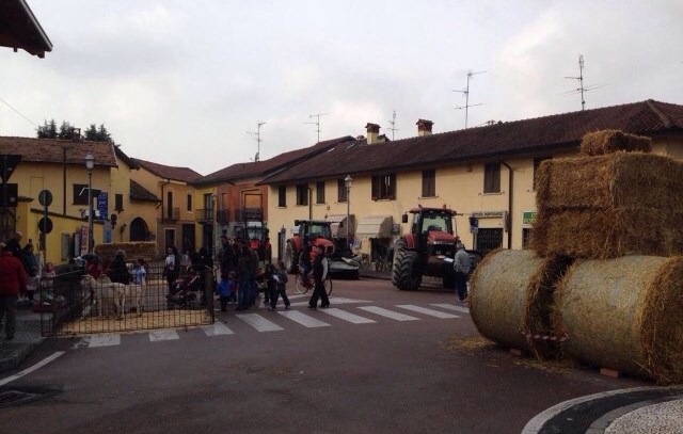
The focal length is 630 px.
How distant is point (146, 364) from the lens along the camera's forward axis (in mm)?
9047

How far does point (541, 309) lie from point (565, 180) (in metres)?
1.87

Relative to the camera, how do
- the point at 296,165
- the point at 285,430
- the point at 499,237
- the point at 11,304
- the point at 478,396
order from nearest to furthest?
the point at 285,430
the point at 478,396
the point at 11,304
the point at 499,237
the point at 296,165

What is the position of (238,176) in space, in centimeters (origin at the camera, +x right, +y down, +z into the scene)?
(-860, -338, 5266)

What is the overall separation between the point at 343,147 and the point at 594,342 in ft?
134

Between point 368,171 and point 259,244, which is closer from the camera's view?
point 259,244

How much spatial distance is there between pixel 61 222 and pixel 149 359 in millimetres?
20989

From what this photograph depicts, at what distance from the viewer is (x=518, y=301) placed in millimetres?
9031

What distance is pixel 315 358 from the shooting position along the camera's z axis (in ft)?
30.5

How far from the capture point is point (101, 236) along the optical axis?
39906mm

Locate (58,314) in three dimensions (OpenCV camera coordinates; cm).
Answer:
(-562, 193, 1252)

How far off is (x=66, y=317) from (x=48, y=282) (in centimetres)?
84

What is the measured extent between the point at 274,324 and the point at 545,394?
6.80m

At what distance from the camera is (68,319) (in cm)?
1321

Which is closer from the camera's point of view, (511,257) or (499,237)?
(511,257)

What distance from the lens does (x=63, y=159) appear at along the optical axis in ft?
141

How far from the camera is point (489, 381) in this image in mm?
7824

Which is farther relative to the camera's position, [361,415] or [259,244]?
[259,244]

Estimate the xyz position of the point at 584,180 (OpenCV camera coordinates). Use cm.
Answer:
(336, -50, 872)

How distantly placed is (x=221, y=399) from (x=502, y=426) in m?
3.03

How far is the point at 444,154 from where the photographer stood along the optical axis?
104 feet

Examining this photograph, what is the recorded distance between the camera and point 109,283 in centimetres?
1389

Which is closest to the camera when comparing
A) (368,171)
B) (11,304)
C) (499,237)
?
(11,304)
